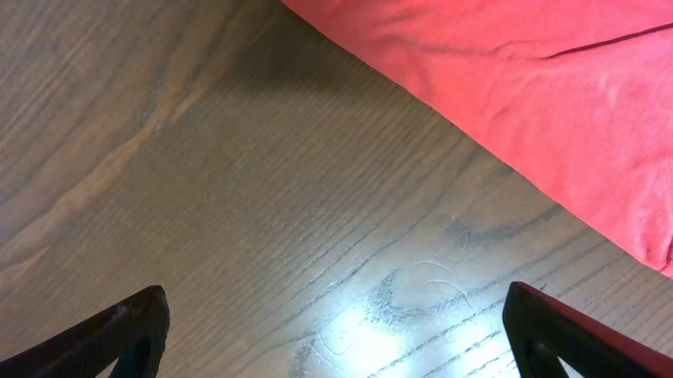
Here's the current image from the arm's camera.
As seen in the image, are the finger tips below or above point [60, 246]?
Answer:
In the image, the finger tips are below point [60, 246].
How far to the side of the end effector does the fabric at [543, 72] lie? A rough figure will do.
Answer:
Close to 13 cm to the right.
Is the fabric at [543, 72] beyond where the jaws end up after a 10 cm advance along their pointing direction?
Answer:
Yes.
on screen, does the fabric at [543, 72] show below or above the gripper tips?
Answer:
In the image, the fabric at [543, 72] is above the gripper tips.
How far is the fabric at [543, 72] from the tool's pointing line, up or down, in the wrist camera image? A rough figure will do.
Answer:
Target offset 5 cm up.
